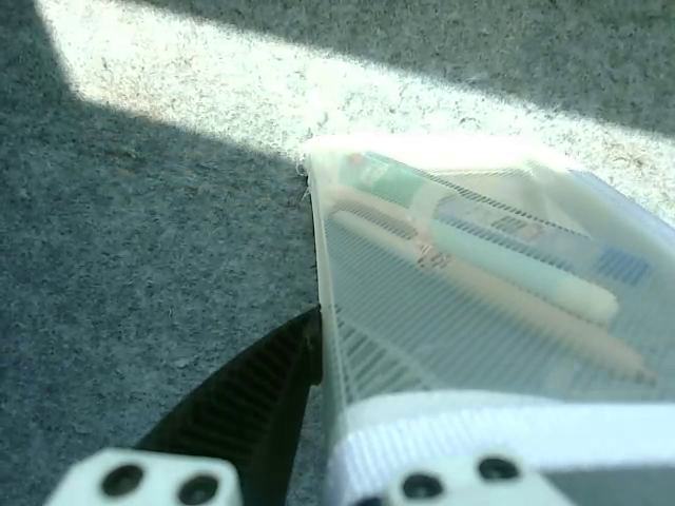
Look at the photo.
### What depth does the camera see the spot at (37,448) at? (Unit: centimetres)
Approximately 25.8 cm.

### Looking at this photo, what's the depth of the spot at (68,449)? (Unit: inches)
Approximately 10.2 in.

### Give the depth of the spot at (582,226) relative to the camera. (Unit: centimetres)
Approximately 22.2 cm.

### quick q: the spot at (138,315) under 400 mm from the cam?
Yes.

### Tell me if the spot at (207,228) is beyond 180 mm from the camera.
Yes.

